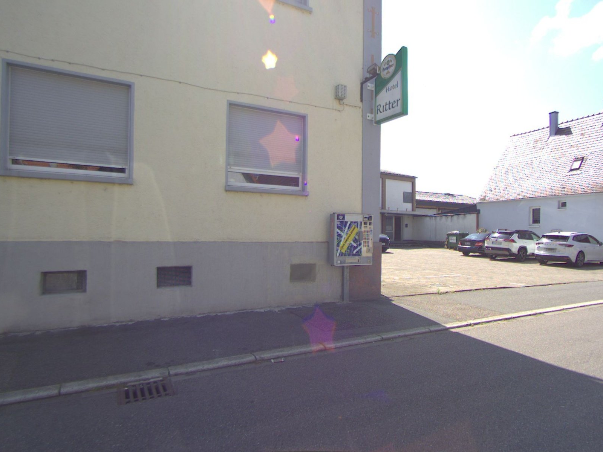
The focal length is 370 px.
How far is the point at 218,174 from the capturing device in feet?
22.3

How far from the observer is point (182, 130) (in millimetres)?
6535

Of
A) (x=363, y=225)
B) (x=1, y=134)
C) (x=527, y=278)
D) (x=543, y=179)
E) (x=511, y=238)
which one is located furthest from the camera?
(x=543, y=179)

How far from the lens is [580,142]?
23.5 m

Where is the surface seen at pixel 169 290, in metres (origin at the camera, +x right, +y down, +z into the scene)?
(-2.22, 1.05, 6.36)

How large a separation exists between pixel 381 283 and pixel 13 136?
839 cm

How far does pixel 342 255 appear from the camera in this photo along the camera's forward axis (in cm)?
744

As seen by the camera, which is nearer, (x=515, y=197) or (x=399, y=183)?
(x=515, y=197)

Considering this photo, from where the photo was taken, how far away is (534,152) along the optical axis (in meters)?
26.3

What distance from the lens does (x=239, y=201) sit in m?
6.97

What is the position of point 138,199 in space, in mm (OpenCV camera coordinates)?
(-2669, -419, 6201)

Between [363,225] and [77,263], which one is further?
[363,225]

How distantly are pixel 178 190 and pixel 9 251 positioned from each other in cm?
248

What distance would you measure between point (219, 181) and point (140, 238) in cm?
163

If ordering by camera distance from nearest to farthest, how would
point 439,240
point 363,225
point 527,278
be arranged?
1. point 363,225
2. point 527,278
3. point 439,240

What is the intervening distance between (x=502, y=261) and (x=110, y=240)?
1730cm

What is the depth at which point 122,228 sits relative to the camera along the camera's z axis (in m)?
6.12

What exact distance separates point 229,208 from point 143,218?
4.77 feet

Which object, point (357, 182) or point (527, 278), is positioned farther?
point (527, 278)

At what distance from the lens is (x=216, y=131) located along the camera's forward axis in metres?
6.83

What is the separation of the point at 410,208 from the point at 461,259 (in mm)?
16476

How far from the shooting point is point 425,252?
21.7m

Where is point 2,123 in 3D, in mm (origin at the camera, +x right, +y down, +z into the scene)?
(-4318, -1424, 5528)
